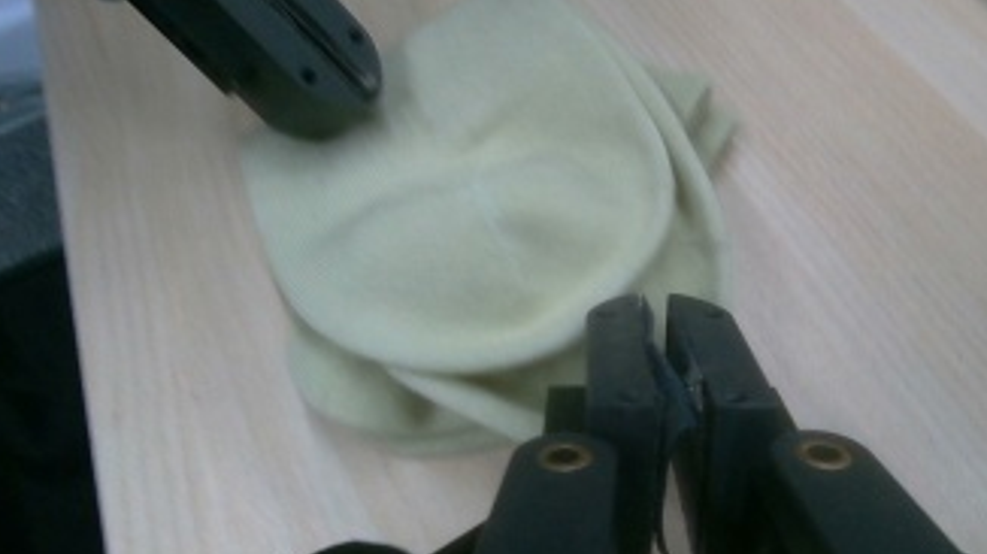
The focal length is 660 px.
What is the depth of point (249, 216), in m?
0.150
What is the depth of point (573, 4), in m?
0.169
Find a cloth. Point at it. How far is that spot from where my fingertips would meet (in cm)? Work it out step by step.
Where the fingertips would meet: at (644, 344), depth ≈ 11.2 cm
Cloth: at (510, 207), depth ≈ 11.1 cm
Forward = object depth − fingertip depth = 11.1 − 11.2 = -0.1 cm
Right of the fingertips ≈ -2.3 cm
Down from the fingertips ≈ -2.3 cm
Straight-line distance = √(forward² + right² + down²) = √((-0.1)² + (-2.3)² + (-2.3)²) = 3.3 cm
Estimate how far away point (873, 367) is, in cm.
12.0
